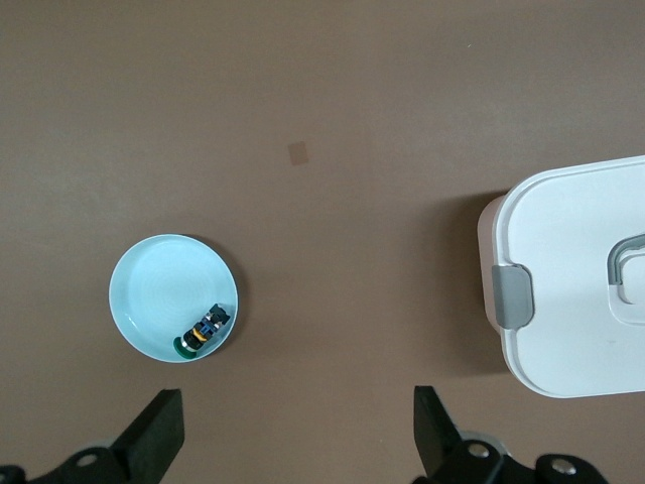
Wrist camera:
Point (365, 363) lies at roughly 56.4 cm from the camera.
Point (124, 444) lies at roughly 11.4 cm from the camera.
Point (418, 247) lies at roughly 54.3 cm from the camera.
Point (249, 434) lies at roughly 58.5 cm from the camera.
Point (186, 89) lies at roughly 53.5 cm from the camera.
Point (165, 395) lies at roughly 14.1 cm from the camera.
